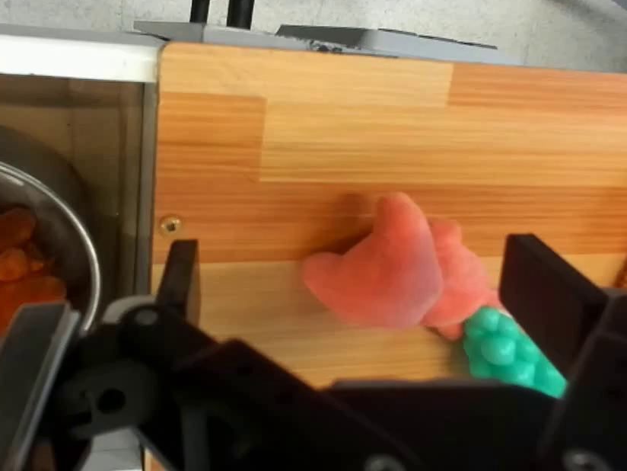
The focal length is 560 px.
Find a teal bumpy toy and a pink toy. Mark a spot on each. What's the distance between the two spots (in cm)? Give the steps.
Teal bumpy toy: at (507, 359), depth ≈ 21.0 cm
Pink toy: at (405, 281), depth ≈ 17.8 cm
Difference across the image ≈ 5.8 cm
Depth difference = 21.0 − 17.8 = 3.2 cm
Straight-line distance = √(difference across the image² + depth difference²) = √(5.8² + 3.2²) = 6.6 cm
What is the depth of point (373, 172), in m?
0.21
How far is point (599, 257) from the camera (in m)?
0.24
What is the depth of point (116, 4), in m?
0.70
